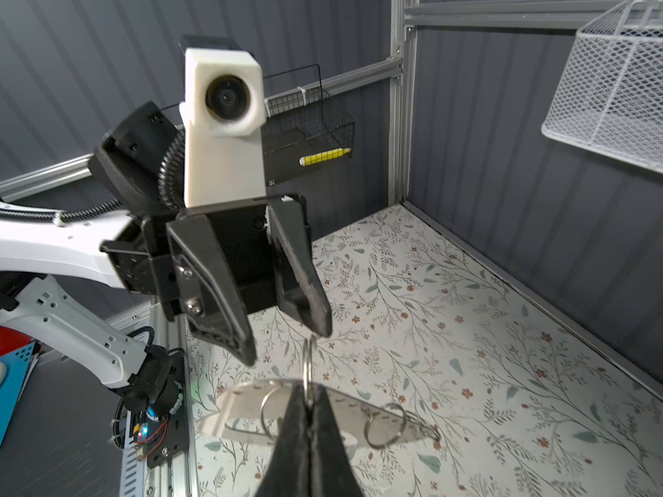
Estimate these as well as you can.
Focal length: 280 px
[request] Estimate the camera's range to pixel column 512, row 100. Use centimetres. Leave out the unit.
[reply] 53.4
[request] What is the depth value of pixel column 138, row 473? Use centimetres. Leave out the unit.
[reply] 46.6
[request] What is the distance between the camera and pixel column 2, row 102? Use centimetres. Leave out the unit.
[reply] 43.2
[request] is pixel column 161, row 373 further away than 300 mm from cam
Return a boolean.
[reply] True
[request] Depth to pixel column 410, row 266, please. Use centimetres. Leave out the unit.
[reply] 72.3
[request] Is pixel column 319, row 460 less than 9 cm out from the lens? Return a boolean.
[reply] True
